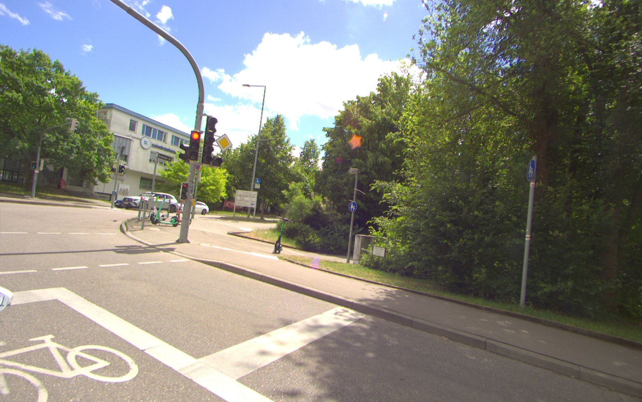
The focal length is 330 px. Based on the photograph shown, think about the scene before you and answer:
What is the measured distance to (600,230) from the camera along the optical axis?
6.66m

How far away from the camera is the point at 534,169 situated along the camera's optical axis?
637 cm

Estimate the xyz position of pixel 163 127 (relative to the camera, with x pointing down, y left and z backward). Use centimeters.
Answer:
(-1061, 2116, -4395)

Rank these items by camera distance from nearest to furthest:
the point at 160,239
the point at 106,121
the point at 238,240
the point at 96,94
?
the point at 160,239 < the point at 238,240 < the point at 96,94 < the point at 106,121

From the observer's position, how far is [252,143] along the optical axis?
1046 inches

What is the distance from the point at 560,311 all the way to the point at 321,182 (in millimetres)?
19350

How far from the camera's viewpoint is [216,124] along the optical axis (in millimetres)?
9672

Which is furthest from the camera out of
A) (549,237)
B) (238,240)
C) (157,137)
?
(157,137)

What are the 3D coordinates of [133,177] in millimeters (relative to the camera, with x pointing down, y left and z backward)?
(-4010, 24065, -42092)

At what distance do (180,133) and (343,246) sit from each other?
35986mm

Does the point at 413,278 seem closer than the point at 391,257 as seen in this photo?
Yes

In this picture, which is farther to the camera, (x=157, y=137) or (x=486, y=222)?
(x=157, y=137)

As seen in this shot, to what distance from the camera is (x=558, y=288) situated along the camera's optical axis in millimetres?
6640

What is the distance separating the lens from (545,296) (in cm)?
702

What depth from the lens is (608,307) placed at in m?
7.83

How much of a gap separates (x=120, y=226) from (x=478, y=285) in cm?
1193

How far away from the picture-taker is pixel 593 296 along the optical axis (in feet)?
23.3

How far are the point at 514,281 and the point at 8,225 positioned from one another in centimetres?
1319

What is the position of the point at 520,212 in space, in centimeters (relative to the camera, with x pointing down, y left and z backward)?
(5, -448, -747)

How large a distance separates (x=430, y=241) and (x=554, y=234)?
8.42 feet

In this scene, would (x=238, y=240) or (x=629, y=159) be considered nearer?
(x=629, y=159)

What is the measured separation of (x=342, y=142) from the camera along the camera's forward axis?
2384 cm

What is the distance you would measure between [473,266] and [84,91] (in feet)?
114
